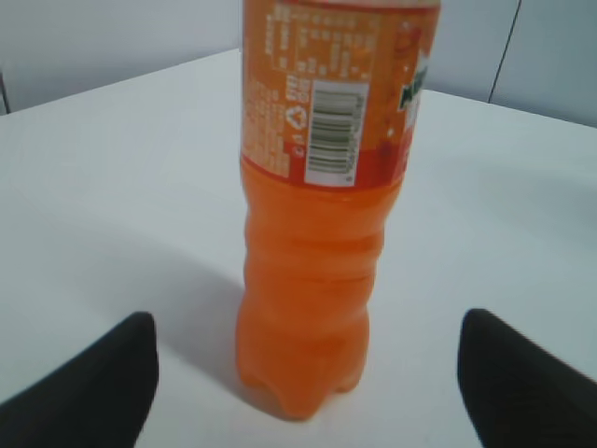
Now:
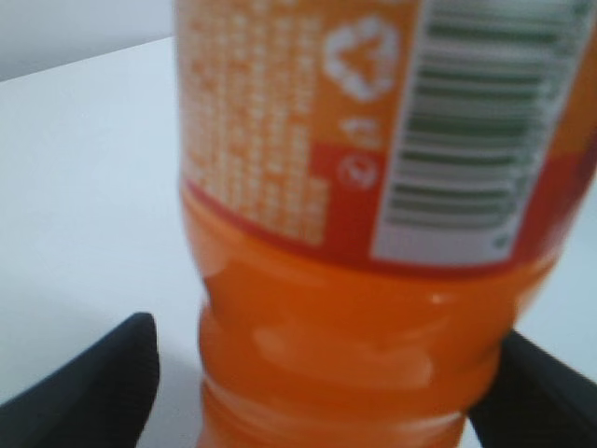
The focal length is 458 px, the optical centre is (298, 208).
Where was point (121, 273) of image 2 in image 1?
[191, 229]
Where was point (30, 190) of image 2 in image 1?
[128, 171]
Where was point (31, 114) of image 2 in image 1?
[124, 116]
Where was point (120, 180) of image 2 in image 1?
[190, 168]
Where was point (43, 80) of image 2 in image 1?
[131, 90]
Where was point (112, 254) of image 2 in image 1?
[185, 216]
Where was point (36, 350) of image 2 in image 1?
[140, 267]
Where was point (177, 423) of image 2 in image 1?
[225, 313]
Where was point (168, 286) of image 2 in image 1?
[221, 239]
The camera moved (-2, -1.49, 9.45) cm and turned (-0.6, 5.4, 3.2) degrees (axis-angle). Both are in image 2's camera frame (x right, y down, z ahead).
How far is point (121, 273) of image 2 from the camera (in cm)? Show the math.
Same point in image 1: (191, 229)
Lens distortion: small
Corrected for the turn = (191, 229) rotated by (0.6, -5.4, -3.2) degrees = (146, 232)
Shift in y = 232 - 273 = -41 px
Pixels from centre = 232 - 208 = 24 px
Depth = (focal length * move down - pixels from centre * move ahead) / shift = (458 * (-1.49) - 24 * 9.45) / (-41) = (-682.42 - 226.8) / (-41) = -909.22 / (-41) = 22.2 cm
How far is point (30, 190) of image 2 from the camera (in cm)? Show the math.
Same point in image 1: (128, 171)
Lens distortion: small
Corrected for the turn = (128, 171) rotated by (0.6, -5.4, -3.2) degrees = (75, 176)
Shift in x = 75 - 30 = 45 px
Pixels from centre = 75 - 298 = -223 px
Depth = (focal length * move right - pixels from centre * move ahead) / shift = (458 * (-2) - (-223) * 9.45) / 45 = (-916 - (-2107.35)) / 45 = 1191.35 / 45 = 26.5 cm
